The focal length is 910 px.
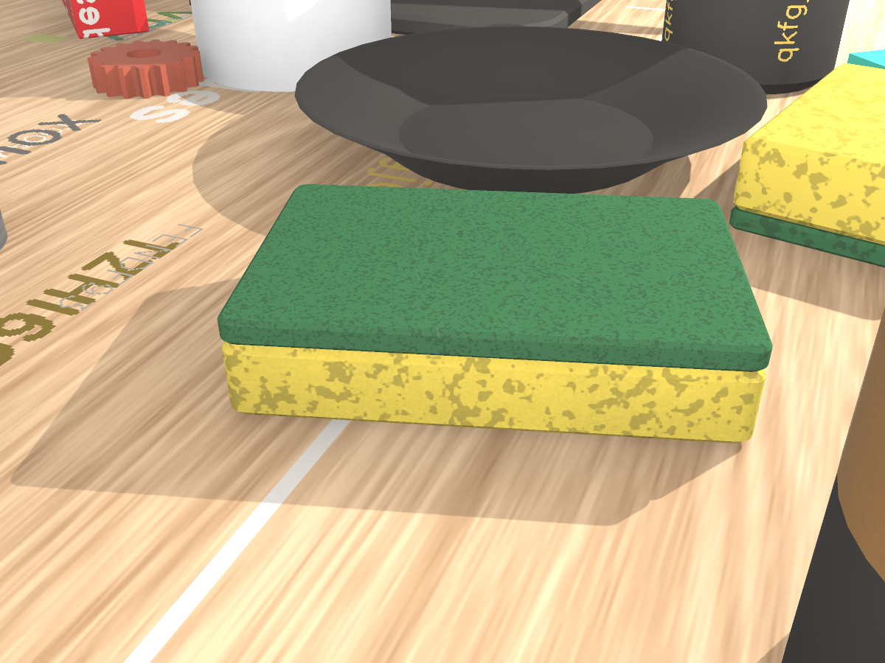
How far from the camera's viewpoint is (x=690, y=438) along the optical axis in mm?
185

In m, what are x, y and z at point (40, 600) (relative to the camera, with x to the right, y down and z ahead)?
(-0.067, 0.045, 0.153)

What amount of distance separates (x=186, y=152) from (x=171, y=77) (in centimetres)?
7.5

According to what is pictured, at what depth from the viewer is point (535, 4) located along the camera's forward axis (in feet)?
1.584

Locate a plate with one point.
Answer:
(530, 104)

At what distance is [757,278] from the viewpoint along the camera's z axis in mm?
247

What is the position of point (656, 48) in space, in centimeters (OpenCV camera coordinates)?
(8.6, -11.4, 36.8)

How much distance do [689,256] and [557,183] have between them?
8.4 centimetres

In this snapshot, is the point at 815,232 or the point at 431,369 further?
the point at 815,232

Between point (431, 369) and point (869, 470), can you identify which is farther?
point (431, 369)

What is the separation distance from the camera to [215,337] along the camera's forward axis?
0.731 feet

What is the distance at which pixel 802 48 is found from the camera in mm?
369

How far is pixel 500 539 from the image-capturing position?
0.165 m

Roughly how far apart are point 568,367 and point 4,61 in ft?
1.203

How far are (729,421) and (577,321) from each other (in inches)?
1.43

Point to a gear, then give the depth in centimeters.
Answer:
(145, 68), 37.7 centimeters

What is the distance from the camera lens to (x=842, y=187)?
0.248m

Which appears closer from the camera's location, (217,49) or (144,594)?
(144,594)

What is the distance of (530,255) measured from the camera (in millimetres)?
206
